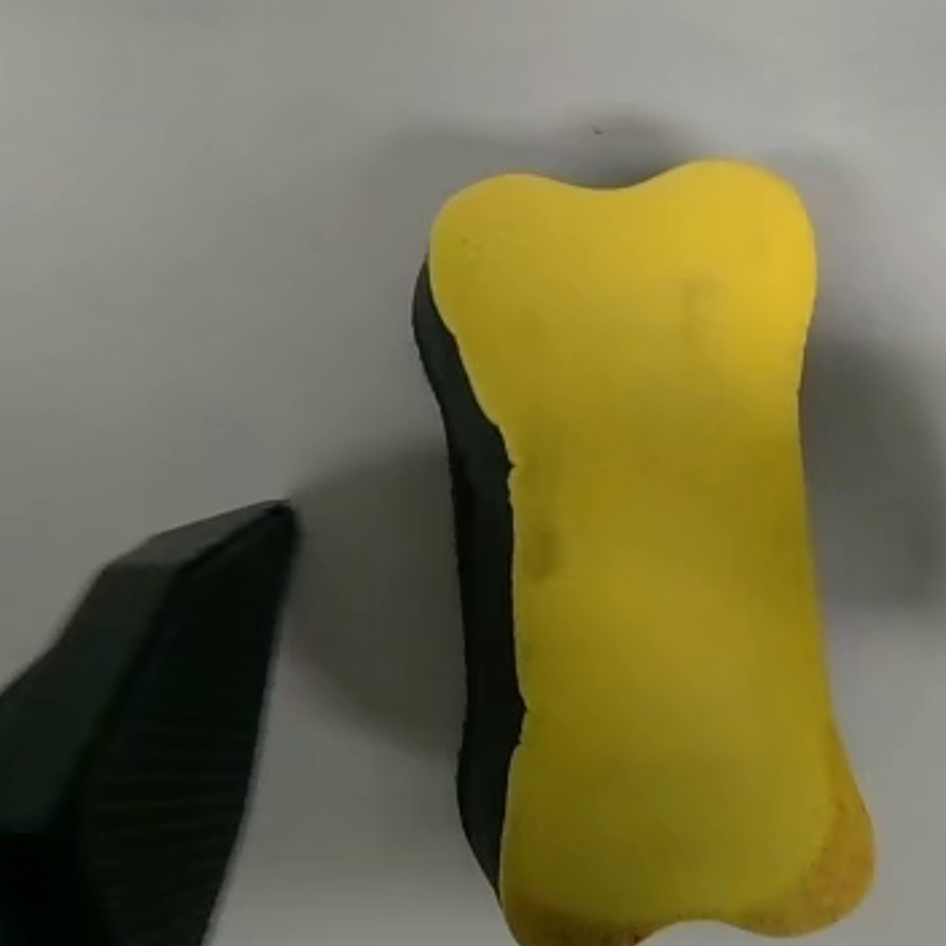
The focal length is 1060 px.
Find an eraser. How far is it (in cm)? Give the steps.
Location: (654, 581)
Edge pixels: (603, 190), (675, 923)
Size in the image = √((675 - 603)² + (923 - 190)²) = 737 px
Physical size ≈ 6.3 cm
Distance from the camera = focal length × physical size / size in the image = 1060 × 6.3 / 737 = 9.1 cm
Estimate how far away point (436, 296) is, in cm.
9.0
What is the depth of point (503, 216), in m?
0.091
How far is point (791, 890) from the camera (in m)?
0.092
